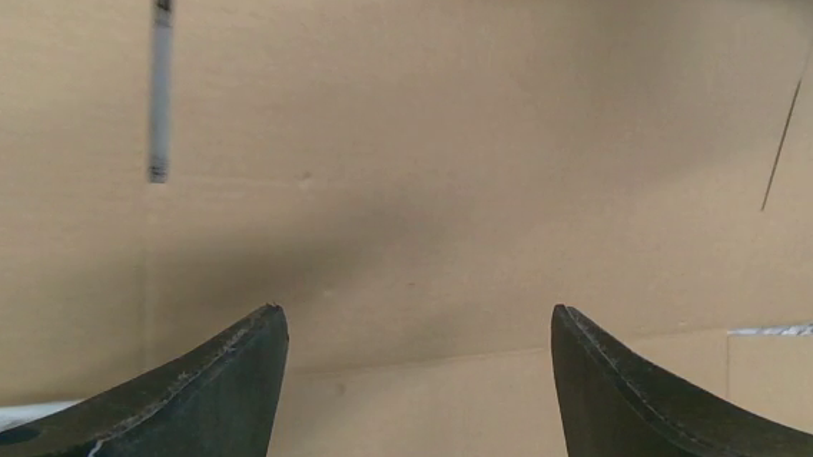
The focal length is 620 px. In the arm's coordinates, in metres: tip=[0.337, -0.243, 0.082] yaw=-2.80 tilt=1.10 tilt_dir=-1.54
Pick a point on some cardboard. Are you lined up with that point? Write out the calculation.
Cardboard: at (540, 98)
Going straight down, the gripper lands at: (327, 321)
Gap right in the image ≈ 0.069 m
Gap up in the image ≈ 0.080 m
Image right, in the arm's axes = (cos(yaw), sin(yaw)) = (cos(-2.80), sin(-2.80)) = (-0.942, -0.335)
Image up, in the arm's axes = (-sin(yaw), cos(yaw)) = (0.335, -0.942)
Move = gap right × image right + gap up × image up = 0.069 × (-0.942, -0.335) + 0.080 × (0.335, -0.942) = (-0.038, -0.098) m
New position = tip + move = (0.337, -0.243) + (-0.038, -0.098) = (0.299, -0.341) m
Distance to move = √((-0.038)² + (-0.098)²) = 0.105 m
Lined up (within 0.02 m)? 0.105 ≥ 0.02, so no
